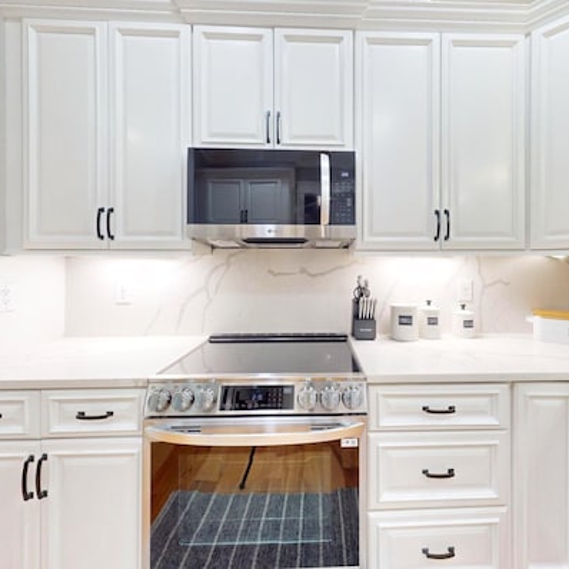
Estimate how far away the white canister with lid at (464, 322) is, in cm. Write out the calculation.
Edge pixels: (464, 303), (464, 338)
Actual size ~ 18.4 cm
Size in the image = 338 - 303 = 35 px
Focal length ~ 410 px
Distance = focal length * actual size / size in the image = 410 * 18.4 / 35 = 215.5 cm
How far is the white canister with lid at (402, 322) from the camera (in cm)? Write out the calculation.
Edge pixels: (403, 304), (403, 341)
Actual size ~ 18.4 cm
Size in the image = 341 - 304 = 37 px
Distance = focal length * actual size / size in the image = 410 * 18.4 / 37 = 203.9 cm
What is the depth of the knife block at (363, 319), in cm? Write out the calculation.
Edge pixels: (363, 298), (363, 340)
Actual size ~ 21.3 cm
Size in the image = 340 - 298 = 42 px
Distance = focal length * actual size / size in the image = 410 * 21.3 / 42 = 207.9 cm
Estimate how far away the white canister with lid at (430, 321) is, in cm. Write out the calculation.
Edge pixels: (428, 299), (429, 339)
Actual size ~ 20.5 cm
Size in the image = sqrt((429 - 428)**2 + (339 - 299)**2) = 40 px
Distance = focal length * actual size / size in the image = 410 * 20.5 / 40 = 210.1 cm
